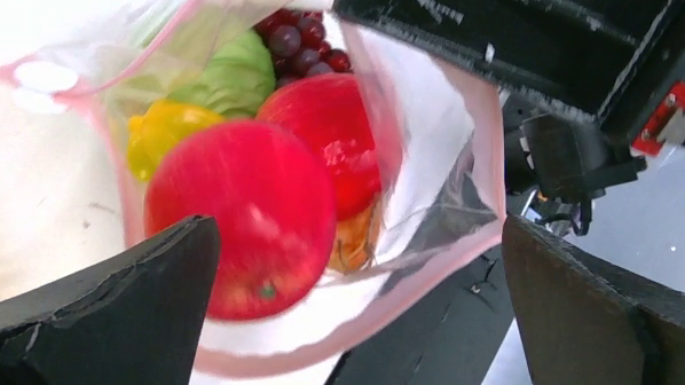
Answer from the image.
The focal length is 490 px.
Question: How far apart are the jaw tips and the big red tomato at 228,229? Answer in a sentence.
Answer: Right now, the big red tomato at 228,229 is 44 mm from the gripper tips.

